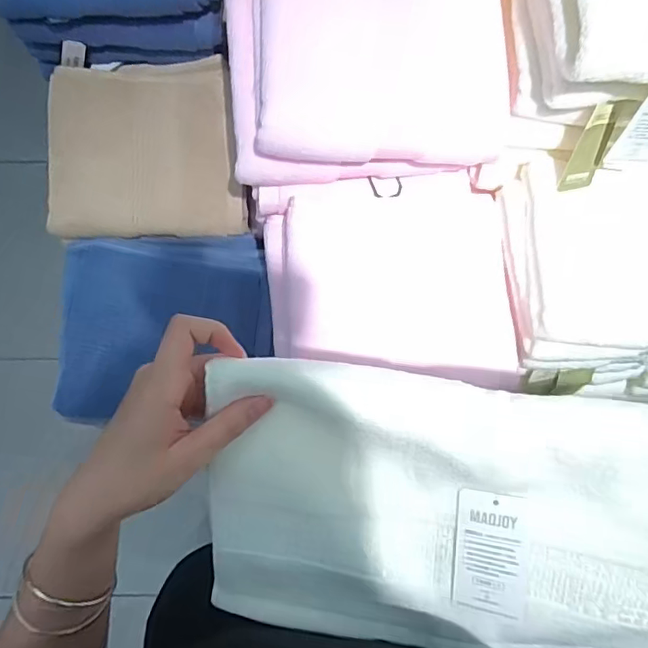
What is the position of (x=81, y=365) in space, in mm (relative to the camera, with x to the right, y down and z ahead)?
(-227, 38, 485)

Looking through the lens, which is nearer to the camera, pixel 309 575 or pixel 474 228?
pixel 309 575

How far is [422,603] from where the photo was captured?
1.098 ft

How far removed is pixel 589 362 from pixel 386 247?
0.208 meters

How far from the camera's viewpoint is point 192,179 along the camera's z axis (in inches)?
20.33

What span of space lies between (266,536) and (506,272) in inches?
12.03

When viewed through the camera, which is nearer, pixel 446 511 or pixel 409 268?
pixel 446 511

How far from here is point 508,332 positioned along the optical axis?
0.480m

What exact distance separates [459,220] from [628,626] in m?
0.318

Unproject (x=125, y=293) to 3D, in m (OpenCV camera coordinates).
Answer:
(-0.193, -0.030, 0.502)

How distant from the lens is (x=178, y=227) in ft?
1.709

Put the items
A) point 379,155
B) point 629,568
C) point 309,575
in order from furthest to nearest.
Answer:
point 379,155, point 309,575, point 629,568

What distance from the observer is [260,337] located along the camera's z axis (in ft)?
1.730

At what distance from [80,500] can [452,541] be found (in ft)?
0.714

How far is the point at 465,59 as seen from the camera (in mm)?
432

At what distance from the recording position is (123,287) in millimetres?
502

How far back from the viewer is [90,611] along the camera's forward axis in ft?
1.095

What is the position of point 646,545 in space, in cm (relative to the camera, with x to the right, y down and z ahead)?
(16.6, 11.3, 28.7)

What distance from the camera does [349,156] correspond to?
42.1 cm

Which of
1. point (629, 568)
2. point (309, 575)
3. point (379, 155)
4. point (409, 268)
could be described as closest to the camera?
point (629, 568)

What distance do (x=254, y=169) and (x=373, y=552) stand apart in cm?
29.9

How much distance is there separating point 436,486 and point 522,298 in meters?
0.218

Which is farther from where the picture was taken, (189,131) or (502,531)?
(189,131)
